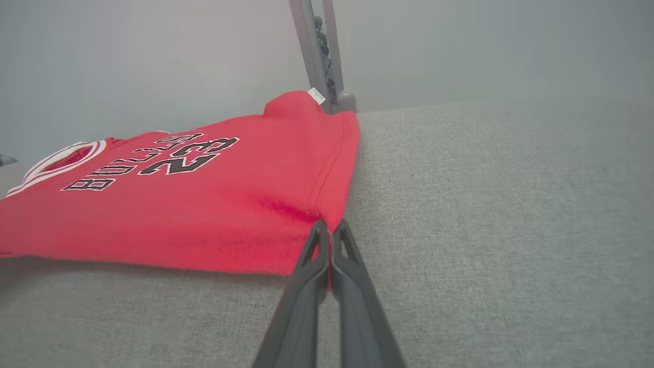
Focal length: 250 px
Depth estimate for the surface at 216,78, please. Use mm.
548 mm
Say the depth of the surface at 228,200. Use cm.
17.9 cm
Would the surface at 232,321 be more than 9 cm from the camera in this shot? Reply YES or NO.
YES
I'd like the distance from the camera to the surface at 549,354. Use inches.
4.5 in
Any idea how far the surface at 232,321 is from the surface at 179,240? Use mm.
63 mm
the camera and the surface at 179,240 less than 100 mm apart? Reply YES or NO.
NO
